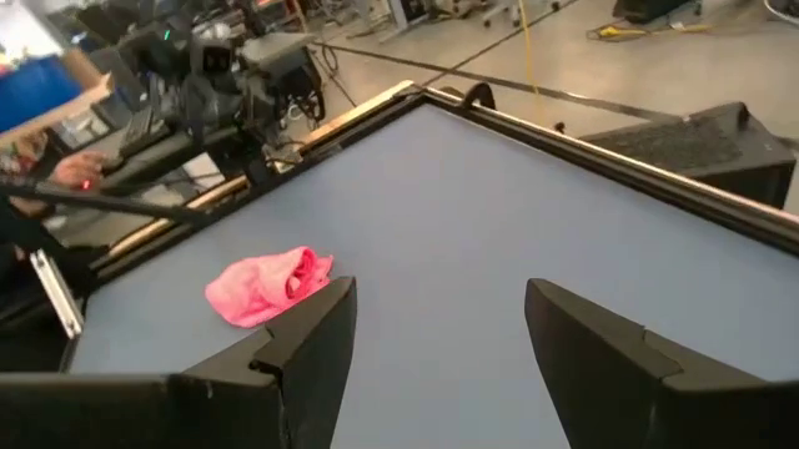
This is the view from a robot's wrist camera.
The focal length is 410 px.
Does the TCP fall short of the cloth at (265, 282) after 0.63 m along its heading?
no
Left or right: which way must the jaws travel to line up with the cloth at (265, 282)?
left
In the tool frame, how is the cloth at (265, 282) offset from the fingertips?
left by 0.178 m, down by 0.183 m, forward by 0.344 m
